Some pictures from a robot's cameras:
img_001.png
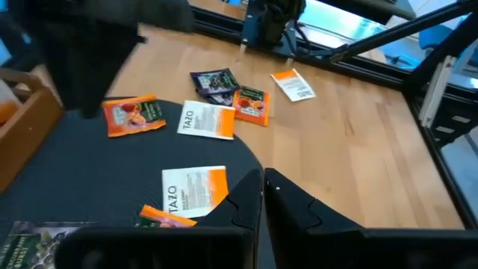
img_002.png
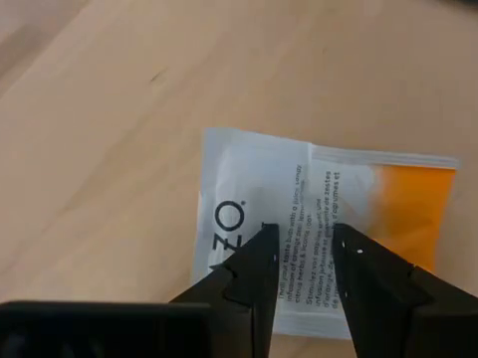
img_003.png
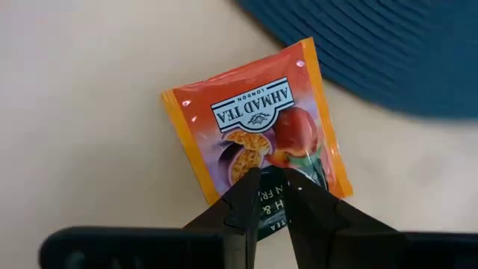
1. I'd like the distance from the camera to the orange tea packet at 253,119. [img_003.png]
0.095m
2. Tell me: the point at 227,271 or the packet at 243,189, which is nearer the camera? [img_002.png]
The point at 227,271
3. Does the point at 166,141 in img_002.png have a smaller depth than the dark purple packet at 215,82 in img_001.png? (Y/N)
Y
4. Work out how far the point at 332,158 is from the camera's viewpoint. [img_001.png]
0.406m
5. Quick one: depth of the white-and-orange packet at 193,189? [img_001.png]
0.310m
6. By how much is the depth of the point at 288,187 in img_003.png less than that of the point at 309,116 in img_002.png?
0.022m
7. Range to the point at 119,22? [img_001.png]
0.138m
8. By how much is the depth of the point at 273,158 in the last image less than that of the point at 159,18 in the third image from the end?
0.038m
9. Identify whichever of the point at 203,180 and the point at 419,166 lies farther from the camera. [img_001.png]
The point at 419,166
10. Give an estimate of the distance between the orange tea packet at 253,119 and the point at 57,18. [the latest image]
0.075m
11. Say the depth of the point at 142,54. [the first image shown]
0.440m
